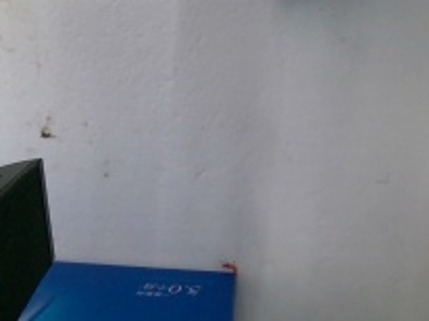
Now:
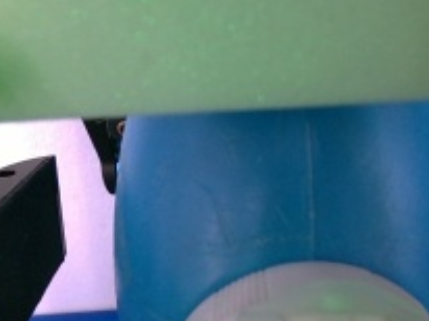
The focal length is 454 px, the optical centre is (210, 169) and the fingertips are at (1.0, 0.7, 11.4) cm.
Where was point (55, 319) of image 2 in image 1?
[83, 268]
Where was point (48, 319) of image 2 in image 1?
[75, 267]
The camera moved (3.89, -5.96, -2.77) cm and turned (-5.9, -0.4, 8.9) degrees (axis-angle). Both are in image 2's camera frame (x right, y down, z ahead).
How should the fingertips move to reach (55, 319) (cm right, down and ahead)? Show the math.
In image 1: (83, 268)
Lens distortion: small
Without the rotation = (83, 268) rotated by (5.9, 0.4, -8.9) degrees = (102, 238)
Parallax in y = 238 - 319 = -81 px
Pixels from centre = 238 - 169 = 69 px
Depth = (focal length * move down - pixels from centre * move ahead) / parallax = (454 * (-5.96) - 69 * (-2.77)) / (-81) = (-2705.84 - (-191.13)) / (-81) = -2514.71 / (-81) = 31.0 cm
Right of the camera = (x - centre x) * depth / focal length = (55 - 210) * 31.0 / 454 = -10.6 cm
Down from the camera = (y - centre y) * depth / focal length = (319 - 169) * 31.0 / 454 = 10.2 cm
From the fingertips = (right, down, depth) - fingertips = (-10.6, 10.2, 31.0) - (1.0, 0.7, 11.4) = (-11.6, 9.5, 19.6) cm
Between the fingers? no
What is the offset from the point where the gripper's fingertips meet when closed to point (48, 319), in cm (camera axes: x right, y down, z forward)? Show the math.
In image 1: (75, 267)
Lens distortion: small
Without the rotation = (75, 267) rotated by (5.9, 0.4, -8.9) degrees = (94, 238)
Parallax in y = 238 - 319 = -81 px
Pixels from centre = 238 - 169 = 69 px
Depth = (focal length * move down - pixels from centre * move ahead) / parallax = (454 * (-5.96) - 69 * (-2.77)) / (-81) = (-2705.84 - (-191.13)) / (-81) = -2514.71 / (-81) = 31.0 cm
Right of the camera ~ -11.2 cm
Down from the camera ~ 10.4 cm
From the fingertips = (right, down, depth) - fingertips = (-11.2, 10.4, 31.0) - (1.0, 0.7, 11.4) = (-12.2, 9.7, 19.6) cm
Between the fingers? no
